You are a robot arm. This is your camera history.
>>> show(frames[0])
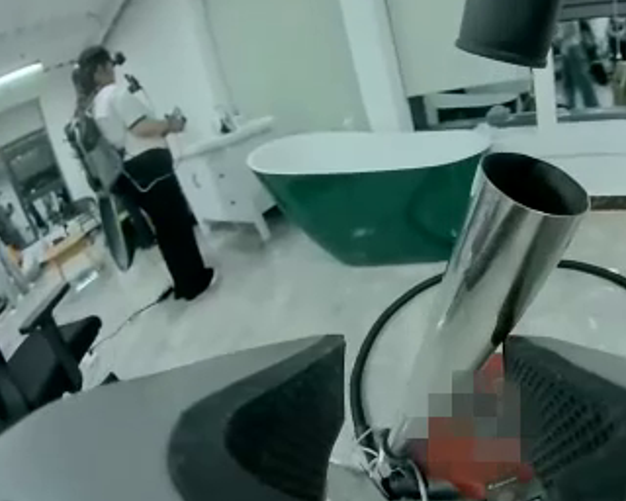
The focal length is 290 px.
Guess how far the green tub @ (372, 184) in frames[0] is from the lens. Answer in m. 1.14m
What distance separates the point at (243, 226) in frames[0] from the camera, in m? 2.68m
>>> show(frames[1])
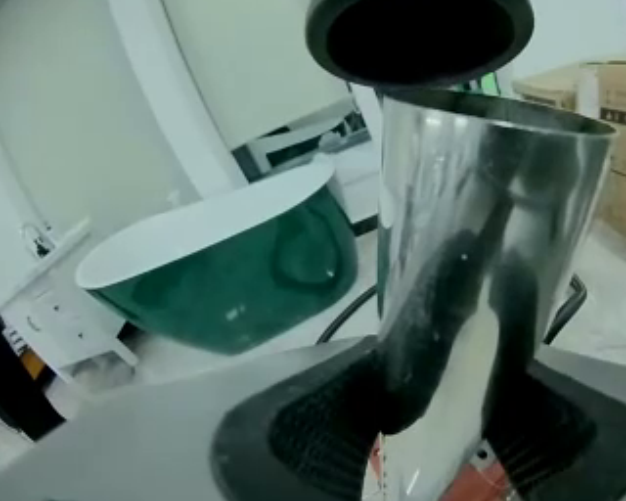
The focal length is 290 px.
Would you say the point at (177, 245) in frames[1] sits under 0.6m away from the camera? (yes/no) No
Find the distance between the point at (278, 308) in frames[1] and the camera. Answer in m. 1.29m
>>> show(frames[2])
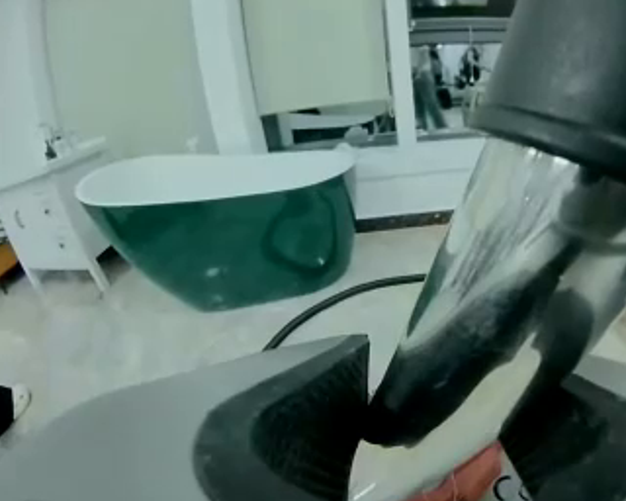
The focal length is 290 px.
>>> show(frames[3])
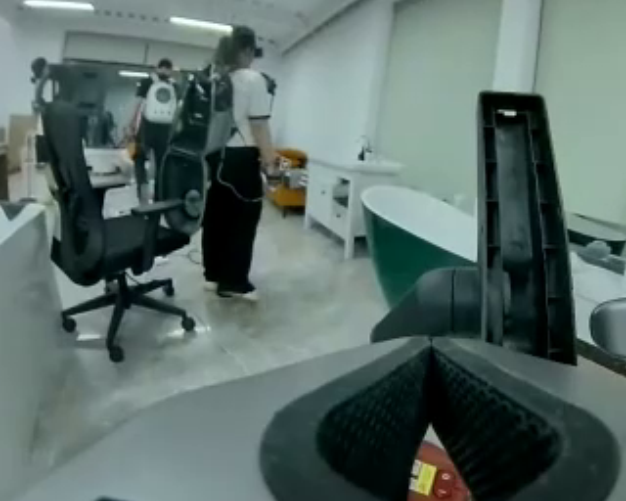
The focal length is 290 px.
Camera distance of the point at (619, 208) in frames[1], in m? 0.67m
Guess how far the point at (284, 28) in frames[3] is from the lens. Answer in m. 4.07m
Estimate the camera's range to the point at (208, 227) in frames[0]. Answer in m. 2.82m
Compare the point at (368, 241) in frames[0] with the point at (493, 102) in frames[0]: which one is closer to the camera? The point at (368, 241) in frames[0]
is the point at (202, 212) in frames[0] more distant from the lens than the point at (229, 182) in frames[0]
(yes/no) Yes
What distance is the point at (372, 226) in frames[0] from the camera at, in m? 1.29m
